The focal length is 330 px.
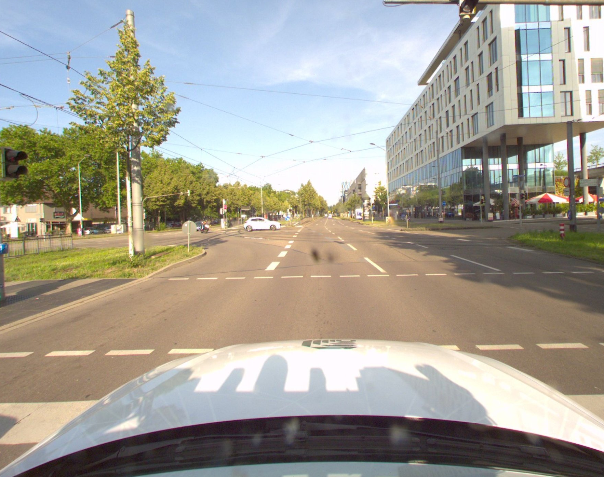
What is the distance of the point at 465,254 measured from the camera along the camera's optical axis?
1119cm

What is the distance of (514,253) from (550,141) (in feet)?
150

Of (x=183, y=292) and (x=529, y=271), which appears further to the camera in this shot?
(x=529, y=271)

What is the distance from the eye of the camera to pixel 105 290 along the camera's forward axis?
297 inches

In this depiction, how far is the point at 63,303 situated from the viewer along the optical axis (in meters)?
6.38

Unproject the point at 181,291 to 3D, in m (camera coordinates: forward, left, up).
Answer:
(7.24, 2.49, -1.07)

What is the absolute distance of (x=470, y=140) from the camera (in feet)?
142

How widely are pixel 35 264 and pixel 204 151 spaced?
46.8ft

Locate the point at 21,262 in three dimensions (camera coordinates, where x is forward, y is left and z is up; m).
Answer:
(13.71, 10.76, -0.89)

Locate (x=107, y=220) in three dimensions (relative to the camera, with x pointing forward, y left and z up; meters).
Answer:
(78.18, 43.79, 4.16)

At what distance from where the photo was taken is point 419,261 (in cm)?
995

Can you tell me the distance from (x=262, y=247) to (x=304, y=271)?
24.2ft

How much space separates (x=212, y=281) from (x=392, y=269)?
455 centimetres

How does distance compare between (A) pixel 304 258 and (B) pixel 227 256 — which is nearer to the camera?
(A) pixel 304 258

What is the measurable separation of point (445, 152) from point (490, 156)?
312 inches

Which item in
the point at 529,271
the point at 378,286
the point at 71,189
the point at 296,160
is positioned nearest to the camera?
the point at 378,286

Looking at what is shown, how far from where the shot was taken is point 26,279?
9364mm

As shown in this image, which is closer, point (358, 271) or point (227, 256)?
point (358, 271)

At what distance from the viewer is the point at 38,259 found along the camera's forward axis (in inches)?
578

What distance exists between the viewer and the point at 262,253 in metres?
13.5

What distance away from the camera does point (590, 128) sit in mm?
37030

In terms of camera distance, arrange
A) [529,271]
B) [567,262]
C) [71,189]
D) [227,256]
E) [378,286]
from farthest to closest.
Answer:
[71,189]
[227,256]
[567,262]
[529,271]
[378,286]

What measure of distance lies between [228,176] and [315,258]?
79.8 feet
